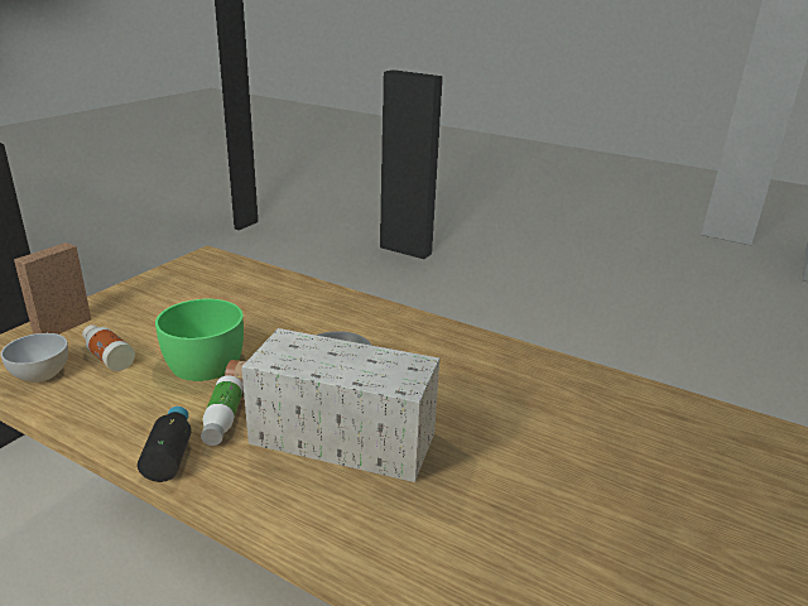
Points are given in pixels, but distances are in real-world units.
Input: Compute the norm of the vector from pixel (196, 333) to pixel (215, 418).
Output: 0.276 metres.
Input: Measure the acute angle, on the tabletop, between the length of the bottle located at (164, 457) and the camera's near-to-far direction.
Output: 4 deg.
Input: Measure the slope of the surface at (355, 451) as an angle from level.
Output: 90 deg.
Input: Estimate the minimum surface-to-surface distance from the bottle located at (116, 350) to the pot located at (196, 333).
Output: 0.048 metres.
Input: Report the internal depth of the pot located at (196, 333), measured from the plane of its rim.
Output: 0.084 metres.
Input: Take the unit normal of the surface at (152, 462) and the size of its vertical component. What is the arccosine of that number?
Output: 90 deg.
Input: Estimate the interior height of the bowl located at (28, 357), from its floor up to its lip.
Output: 0.047 metres.
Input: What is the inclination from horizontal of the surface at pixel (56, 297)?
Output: 90 deg.
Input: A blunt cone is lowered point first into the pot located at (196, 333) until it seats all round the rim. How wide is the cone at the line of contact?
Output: 0.133 metres.
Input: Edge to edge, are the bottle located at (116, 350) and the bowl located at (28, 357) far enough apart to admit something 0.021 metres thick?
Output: Yes.
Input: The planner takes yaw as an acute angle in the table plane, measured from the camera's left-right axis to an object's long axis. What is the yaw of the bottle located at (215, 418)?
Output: 89 deg.
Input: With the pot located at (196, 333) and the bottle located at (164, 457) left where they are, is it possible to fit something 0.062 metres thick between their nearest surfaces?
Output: Yes.
